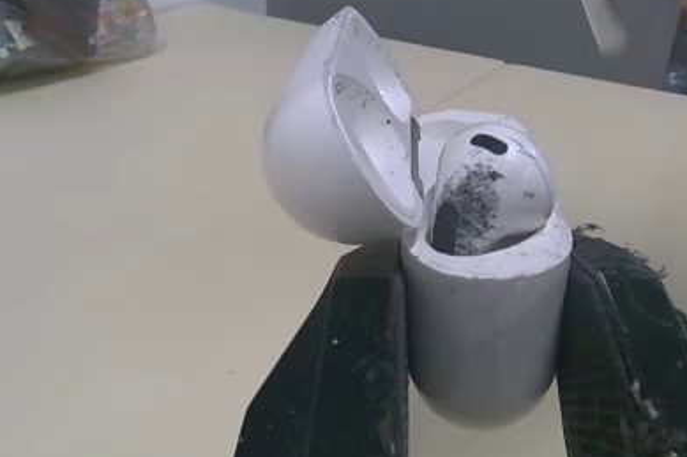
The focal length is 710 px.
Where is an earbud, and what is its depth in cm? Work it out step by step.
Pixel: (495, 191)
Endpoints: (433, 189), (553, 189)
Size in pixels = 553 - 433 = 120 px
True size ~ 1.4 cm
Distance from the camera = focal length * true size / size in pixels = 710 * 1.4 / 120 = 8.3 cm
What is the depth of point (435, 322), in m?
0.078
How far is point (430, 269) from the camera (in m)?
0.075
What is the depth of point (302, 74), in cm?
8.2
